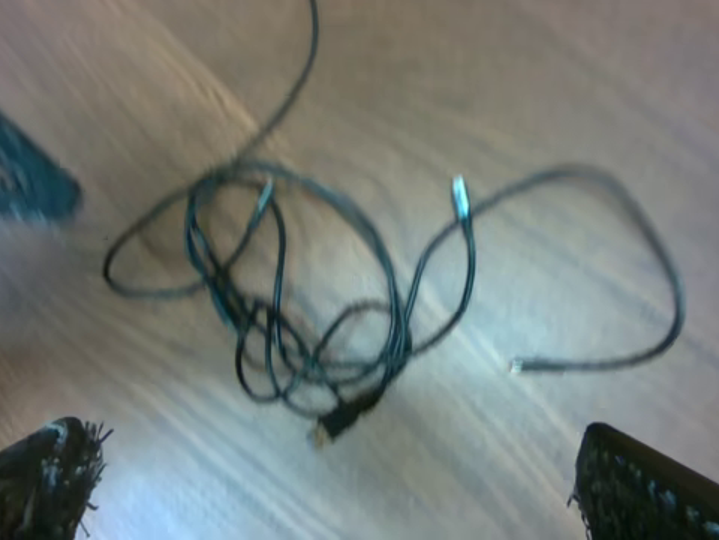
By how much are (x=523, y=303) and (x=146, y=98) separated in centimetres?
35.0

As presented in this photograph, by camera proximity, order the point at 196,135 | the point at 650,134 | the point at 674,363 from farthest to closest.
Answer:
the point at 196,135
the point at 650,134
the point at 674,363

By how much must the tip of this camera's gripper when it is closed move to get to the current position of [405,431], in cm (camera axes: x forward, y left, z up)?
(25.0, -3.5, -7.9)

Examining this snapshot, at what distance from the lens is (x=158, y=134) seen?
402mm

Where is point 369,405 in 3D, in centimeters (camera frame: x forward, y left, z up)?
(34.9, -0.7, -9.7)

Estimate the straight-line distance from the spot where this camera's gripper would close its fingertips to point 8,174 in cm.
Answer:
13.8

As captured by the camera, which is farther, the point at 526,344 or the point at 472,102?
the point at 472,102

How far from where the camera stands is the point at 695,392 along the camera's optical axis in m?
0.33

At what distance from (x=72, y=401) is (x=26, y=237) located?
0.14 meters

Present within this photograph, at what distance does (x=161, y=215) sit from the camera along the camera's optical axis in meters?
0.39

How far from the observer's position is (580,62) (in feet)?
1.23

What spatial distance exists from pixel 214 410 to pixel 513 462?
0.22 metres

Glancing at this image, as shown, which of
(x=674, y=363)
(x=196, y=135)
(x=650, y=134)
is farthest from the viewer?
(x=196, y=135)

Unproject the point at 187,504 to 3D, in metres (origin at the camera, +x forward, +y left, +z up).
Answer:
(0.351, 0.126, -0.172)

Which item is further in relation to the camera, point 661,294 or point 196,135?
point 196,135

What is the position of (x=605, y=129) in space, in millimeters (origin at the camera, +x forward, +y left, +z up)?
(364, -183, 104)

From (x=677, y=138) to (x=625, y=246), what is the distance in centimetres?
9.0

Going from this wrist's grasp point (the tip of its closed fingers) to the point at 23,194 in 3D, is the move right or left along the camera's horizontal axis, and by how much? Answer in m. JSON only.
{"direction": "left", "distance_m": 0.106}

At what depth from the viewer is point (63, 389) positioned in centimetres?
37.5

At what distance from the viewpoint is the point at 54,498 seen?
7.7 centimetres

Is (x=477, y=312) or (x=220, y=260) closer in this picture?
(x=477, y=312)

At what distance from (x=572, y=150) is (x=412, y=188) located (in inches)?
4.77

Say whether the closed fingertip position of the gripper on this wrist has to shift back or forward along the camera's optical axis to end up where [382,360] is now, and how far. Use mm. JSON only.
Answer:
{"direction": "forward", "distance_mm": 258}

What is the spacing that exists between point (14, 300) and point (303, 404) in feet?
0.85

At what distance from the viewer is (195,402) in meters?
0.36

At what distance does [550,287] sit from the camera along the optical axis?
35.0 centimetres

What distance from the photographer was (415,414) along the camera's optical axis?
0.35 m
